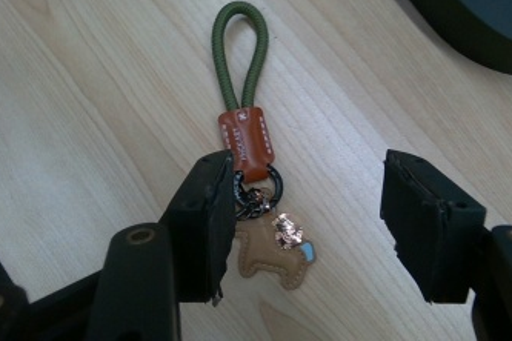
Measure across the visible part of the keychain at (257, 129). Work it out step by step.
Physical span ≈ 15.4 cm
Opposite edges: (240, 2), (278, 273)
Span in pixels = sqrt((278 - 240)^2 + (273 - 2)^2) = 274 px
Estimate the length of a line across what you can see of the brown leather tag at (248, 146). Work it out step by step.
Physical span ≈ 4.0 cm
Opposite edges: (238, 109), (257, 180)
Span in pixels = sqrt((257 - 238)^2 + (180 - 109)^2) = 73 px
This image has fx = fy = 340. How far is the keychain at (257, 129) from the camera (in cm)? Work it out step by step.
Distance from the camera = focal length * physical span / span in pixels = 340 * 15.4 / 274 = 19.1 cm
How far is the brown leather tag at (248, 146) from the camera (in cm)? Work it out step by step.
Distance from the camera = focal length * physical span / span in pixels = 340 * 4.0 / 73 = 18.6 cm
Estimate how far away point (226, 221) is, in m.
0.086
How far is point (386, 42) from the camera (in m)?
0.200
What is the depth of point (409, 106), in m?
0.195
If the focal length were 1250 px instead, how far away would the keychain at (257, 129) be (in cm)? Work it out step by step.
Distance from the camera = focal length * physical span / span in pixels = 1250 * 15.4 / 274 = 70.3 cm
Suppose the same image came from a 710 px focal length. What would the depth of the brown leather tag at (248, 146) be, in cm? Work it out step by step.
Distance from the camera = focal length * physical span / span in pixels = 710 * 4.0 / 73 = 38.9 cm
